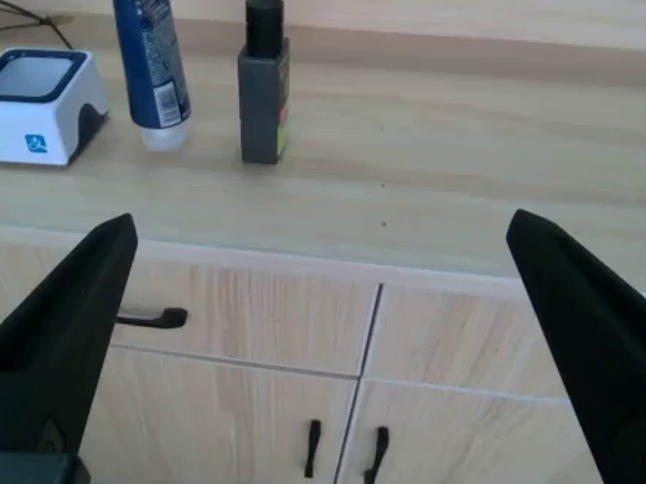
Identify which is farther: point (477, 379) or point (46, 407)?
point (477, 379)

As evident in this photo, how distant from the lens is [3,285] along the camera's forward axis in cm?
42.2

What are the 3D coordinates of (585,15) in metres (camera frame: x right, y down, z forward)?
(0.347, -0.301, 0.667)

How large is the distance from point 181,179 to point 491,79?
38.7cm

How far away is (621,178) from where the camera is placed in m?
0.456

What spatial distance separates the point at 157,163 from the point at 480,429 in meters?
0.421

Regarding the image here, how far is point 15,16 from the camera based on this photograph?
0.715m

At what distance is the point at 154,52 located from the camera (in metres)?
0.389

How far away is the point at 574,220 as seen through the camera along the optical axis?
16.14 inches

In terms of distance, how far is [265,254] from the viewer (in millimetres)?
364

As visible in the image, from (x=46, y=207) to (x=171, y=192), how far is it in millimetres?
104

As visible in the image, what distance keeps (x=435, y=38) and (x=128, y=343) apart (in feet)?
1.835

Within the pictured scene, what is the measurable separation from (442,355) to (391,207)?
5.46 inches

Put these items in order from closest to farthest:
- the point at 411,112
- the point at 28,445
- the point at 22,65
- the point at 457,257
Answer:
the point at 28,445
the point at 457,257
the point at 22,65
the point at 411,112

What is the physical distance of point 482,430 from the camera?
51.2 cm

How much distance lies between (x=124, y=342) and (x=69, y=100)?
0.765 feet

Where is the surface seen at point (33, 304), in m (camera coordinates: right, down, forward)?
(-0.053, 0.011, 0.084)

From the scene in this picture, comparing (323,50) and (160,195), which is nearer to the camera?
(160,195)

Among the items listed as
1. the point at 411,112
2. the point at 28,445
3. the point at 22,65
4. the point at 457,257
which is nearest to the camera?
the point at 28,445

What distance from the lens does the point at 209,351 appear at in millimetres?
458

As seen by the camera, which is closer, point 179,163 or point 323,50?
point 179,163

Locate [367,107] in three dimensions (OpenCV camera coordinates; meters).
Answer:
(0.049, -0.147, 0.536)

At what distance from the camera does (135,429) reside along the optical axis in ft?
2.014
